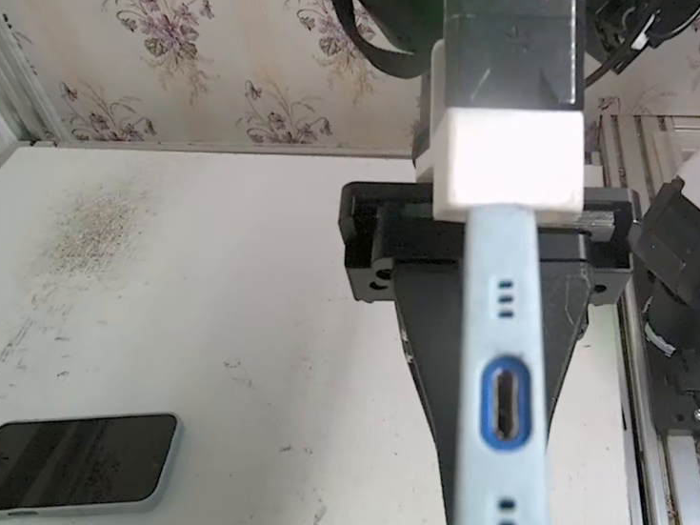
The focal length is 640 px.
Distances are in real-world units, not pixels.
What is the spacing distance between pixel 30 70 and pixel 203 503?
61.1 cm

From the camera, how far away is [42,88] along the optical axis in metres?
0.926

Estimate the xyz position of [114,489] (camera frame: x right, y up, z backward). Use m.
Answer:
(-0.166, -0.158, -0.542)

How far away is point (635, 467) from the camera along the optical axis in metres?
0.484

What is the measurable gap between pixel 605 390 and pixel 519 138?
0.464 m

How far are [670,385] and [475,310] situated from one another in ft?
1.596

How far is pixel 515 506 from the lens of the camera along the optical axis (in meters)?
0.071

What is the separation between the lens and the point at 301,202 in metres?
0.743

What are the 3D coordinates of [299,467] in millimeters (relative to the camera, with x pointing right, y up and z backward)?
(-33, -150, -531)

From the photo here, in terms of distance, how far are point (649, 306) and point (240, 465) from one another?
1.181 feet

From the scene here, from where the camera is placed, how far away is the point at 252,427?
565 mm

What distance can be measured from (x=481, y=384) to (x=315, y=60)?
774 mm

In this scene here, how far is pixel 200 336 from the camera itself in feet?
2.100

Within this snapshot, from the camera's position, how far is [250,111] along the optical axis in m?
0.883

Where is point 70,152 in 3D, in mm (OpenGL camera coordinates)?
(-315, 123, -871)

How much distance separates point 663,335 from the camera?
1.662ft

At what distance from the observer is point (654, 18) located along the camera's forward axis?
0.234 m
